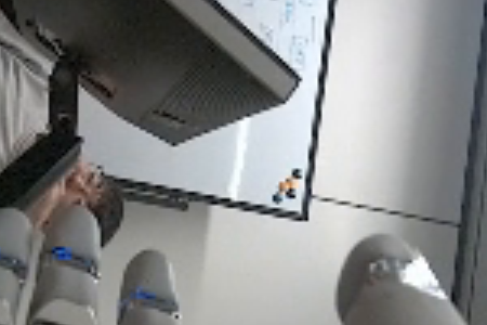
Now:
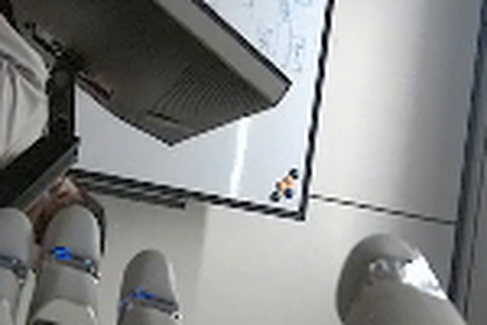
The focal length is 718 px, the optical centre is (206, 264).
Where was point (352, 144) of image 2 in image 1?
[355, 145]
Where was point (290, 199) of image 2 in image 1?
[292, 200]
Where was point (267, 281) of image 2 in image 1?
[269, 282]
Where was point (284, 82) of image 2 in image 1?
[293, 78]
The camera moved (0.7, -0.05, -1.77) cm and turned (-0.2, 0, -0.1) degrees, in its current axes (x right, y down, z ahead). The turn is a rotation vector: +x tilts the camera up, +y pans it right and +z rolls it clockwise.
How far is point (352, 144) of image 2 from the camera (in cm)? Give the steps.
Same point in image 1: (355, 145)
Lens distortion: small, but non-square pixels can throw off triangulation
Depth ≈ 241.1 cm
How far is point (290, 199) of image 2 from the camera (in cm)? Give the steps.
Same point in image 1: (292, 200)
Lens distortion: small, but non-square pixels can throw off triangulation
Depth ≈ 212.9 cm
